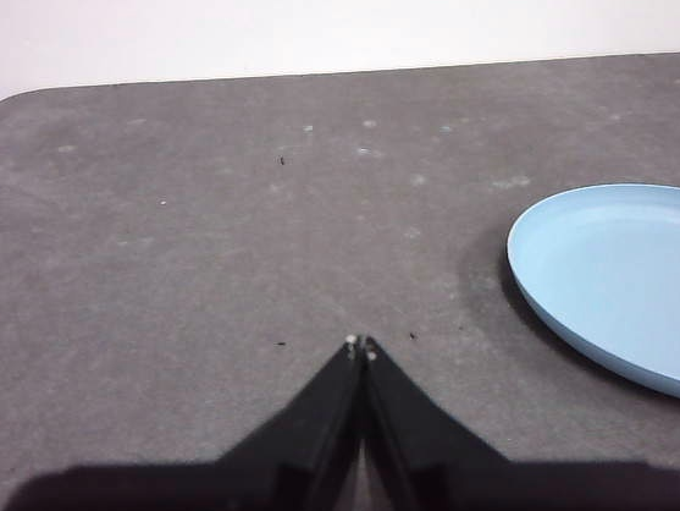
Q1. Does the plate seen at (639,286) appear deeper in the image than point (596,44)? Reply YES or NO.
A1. NO

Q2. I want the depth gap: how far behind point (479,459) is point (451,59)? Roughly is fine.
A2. 66 centimeters

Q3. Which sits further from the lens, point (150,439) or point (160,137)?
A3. point (160,137)

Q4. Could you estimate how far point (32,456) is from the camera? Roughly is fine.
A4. 25 centimeters

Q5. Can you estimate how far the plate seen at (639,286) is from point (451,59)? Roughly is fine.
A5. 50 centimeters

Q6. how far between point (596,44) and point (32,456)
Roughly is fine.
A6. 79 centimeters

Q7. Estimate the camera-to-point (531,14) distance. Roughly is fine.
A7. 71 centimeters

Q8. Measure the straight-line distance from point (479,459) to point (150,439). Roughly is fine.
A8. 21 centimeters

